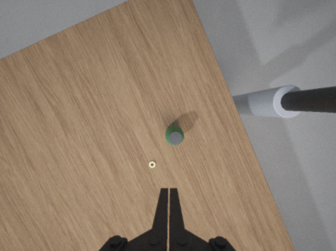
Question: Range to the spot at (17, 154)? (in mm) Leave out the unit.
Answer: 477

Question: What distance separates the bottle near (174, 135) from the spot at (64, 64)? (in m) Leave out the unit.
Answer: 0.353

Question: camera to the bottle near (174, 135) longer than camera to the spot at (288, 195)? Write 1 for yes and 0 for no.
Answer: 0

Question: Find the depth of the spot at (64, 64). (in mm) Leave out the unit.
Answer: 454

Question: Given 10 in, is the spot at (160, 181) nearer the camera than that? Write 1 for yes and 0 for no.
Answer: 0

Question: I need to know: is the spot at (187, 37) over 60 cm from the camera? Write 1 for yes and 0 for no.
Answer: 0

